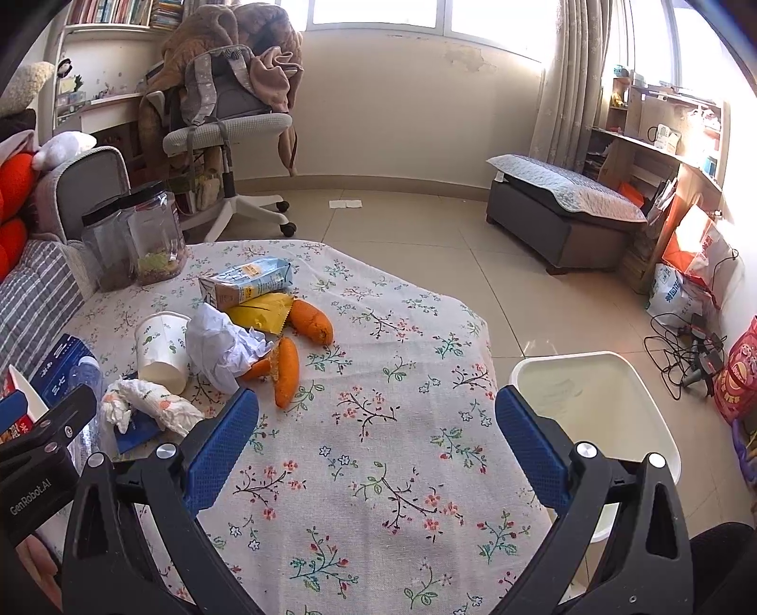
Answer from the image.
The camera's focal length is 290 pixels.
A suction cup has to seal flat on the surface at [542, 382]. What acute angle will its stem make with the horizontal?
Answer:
about 5 deg
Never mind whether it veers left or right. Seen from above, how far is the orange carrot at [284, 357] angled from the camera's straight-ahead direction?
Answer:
about 13 deg
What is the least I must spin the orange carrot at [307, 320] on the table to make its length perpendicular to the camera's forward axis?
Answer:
about 44 deg
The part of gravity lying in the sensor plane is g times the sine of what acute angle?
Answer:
about 51 deg
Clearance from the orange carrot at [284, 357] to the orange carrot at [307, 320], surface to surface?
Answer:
about 22 mm
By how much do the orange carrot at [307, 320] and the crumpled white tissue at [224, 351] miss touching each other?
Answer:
about 39 mm
